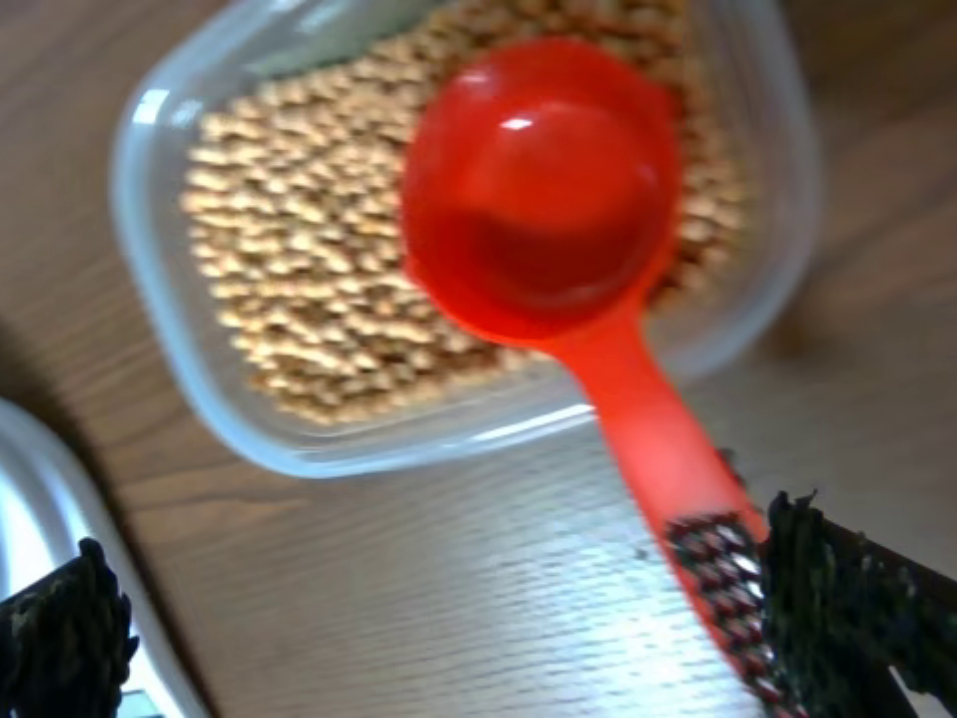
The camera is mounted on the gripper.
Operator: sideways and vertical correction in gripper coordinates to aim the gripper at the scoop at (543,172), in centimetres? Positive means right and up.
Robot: 2.8, 4.7
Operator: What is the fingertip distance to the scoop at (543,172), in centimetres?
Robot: 10.1
